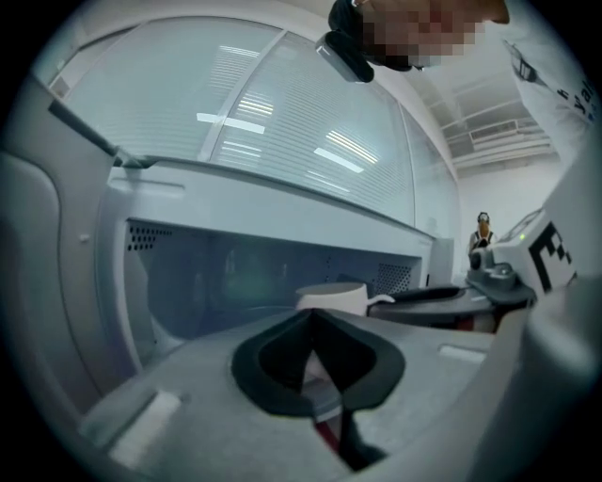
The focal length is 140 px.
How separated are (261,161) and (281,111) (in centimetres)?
23.2

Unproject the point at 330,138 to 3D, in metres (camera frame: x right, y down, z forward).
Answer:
(0.116, -0.420, 0.505)

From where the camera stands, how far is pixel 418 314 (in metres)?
0.081

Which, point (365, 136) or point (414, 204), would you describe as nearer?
point (365, 136)

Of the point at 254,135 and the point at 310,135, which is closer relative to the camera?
the point at 254,135

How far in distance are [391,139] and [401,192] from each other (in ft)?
1.301

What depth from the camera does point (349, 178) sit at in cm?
55.4

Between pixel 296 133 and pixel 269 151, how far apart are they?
0.453 feet

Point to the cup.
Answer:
(334, 299)

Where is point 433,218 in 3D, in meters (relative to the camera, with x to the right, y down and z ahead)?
(1.267, -0.213, 1.083)

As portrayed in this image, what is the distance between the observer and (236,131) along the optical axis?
33.4 cm

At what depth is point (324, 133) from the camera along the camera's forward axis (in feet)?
1.611

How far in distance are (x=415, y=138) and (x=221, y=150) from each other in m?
1.686

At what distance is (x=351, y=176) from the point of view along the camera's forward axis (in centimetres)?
56.0

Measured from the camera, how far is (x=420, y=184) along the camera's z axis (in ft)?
3.163

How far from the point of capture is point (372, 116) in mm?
682

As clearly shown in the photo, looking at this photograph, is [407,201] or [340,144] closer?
[340,144]

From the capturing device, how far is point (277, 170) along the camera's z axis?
0.397m
